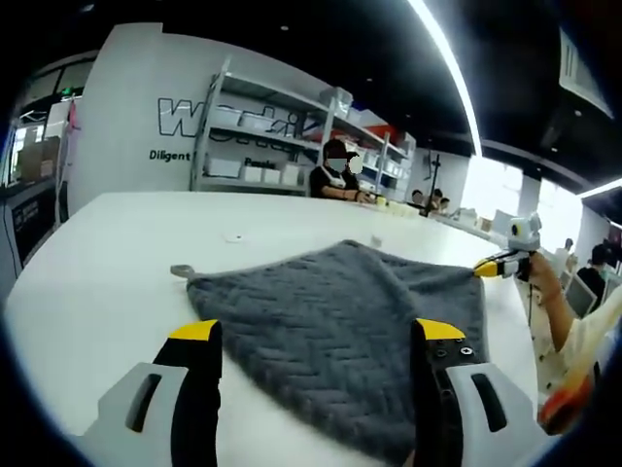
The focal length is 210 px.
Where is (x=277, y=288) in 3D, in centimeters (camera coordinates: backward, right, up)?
(-24.2, -4.5, -6.6)

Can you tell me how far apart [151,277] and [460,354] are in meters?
0.317

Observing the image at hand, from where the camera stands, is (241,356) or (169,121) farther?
(169,121)

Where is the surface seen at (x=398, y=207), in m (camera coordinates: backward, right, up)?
(-1.355, 0.586, 0.183)

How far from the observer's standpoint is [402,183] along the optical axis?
479.3 centimetres

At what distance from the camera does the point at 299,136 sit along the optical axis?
9.622ft

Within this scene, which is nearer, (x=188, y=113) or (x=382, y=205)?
(x=382, y=205)

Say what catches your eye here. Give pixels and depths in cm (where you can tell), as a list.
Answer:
- white table (97, 263)
- small loop tag (183, 270): 21.1 cm
- grey folded towel (340, 312): 21.9 cm

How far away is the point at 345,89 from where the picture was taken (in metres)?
3.145

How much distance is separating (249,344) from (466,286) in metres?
0.332

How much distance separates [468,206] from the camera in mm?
4532

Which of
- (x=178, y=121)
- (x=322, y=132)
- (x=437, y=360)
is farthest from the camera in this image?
(x=322, y=132)

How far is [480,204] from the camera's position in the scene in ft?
13.995

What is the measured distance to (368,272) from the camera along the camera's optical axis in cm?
32.8

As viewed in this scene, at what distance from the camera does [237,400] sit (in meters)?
0.106

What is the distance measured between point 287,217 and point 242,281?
0.449m

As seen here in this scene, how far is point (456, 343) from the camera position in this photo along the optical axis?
71mm

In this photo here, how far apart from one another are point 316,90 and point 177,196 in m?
3.163
